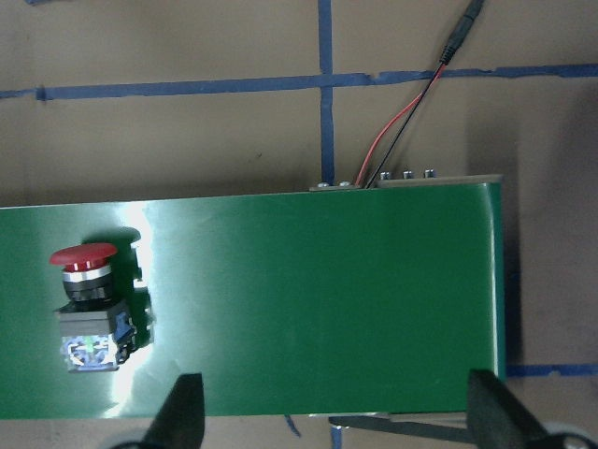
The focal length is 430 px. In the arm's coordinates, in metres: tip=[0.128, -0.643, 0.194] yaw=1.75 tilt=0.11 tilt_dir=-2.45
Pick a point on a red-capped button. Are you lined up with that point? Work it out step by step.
Red-capped button: at (90, 256)
Where the gripper would land: (330, 308)
Offset right in the image ~ -0.155 m
Offset up in the image ~ 0.037 m
Image right, in the arm's axes = (cos(yaw), sin(yaw)) = (cos(1.75), sin(1.75)) = (-0.178, 0.984)
Image up, in the arm's axes = (-sin(yaw), cos(yaw)) = (-0.984, -0.178)
Move = offset right * image right + offset up * image up = -0.155 * (-0.178, 0.984) + 0.037 * (-0.984, -0.178) = (-0.009, -0.159) m
Goal = tip + move = (0.128, -0.643) + (-0.009, -0.159) = (0.119, -0.802) m
Distance to move = sqrt((-0.009)**2 + (-0.159)**2) = 0.159 m
Lined up (within 0.02 m)? 0.159 >= 0.02, so no
